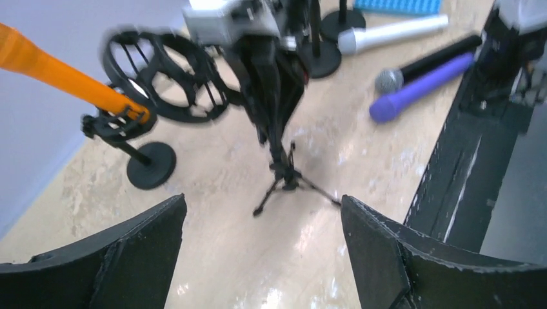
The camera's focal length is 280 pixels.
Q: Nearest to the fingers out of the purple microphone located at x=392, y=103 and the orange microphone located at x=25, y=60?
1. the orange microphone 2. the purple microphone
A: 1
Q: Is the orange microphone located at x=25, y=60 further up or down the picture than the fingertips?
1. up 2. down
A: 1
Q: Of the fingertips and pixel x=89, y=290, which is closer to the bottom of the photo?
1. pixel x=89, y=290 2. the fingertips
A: 1
